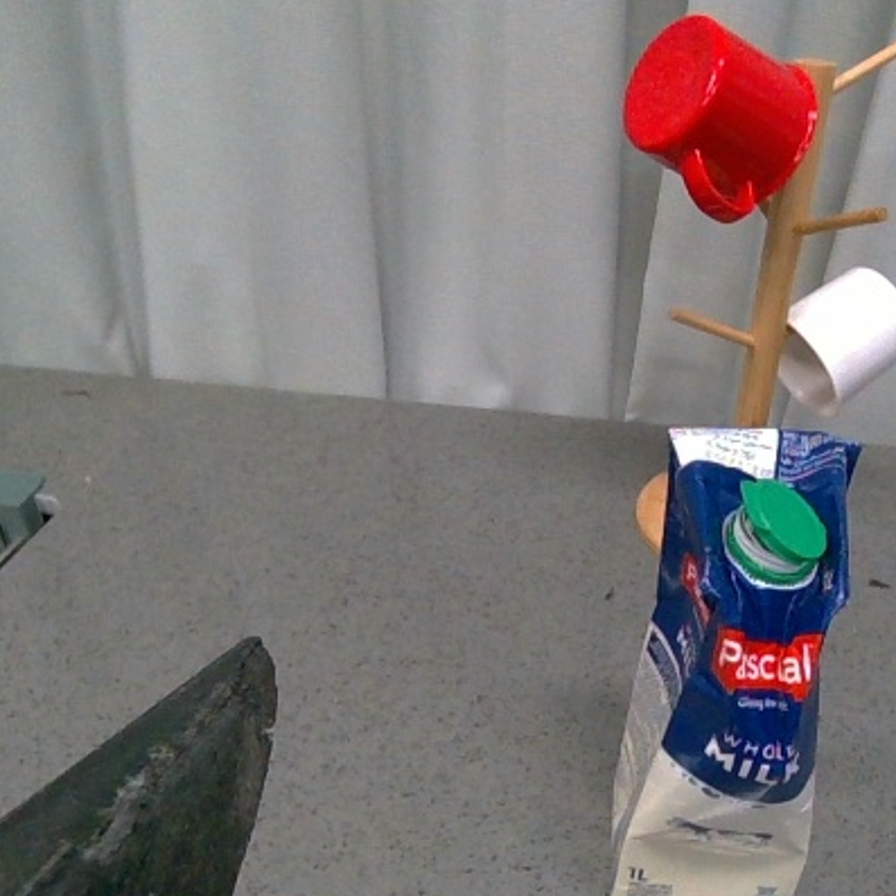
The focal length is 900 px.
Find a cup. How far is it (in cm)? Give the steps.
Pixel: (714, 109)
Opposite edges: (633, 74), (796, 164)
Size in pixels = sqrt((796 - 633)^2 + (164 - 74)^2) = 186 px
Physical size ≈ 9.0 cm
Distance from the camera = focal length * physical size / size in pixels = 900 * 9.0 / 186 = 43.5 cm
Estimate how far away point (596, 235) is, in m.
0.646
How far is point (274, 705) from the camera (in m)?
0.101
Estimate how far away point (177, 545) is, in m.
0.566
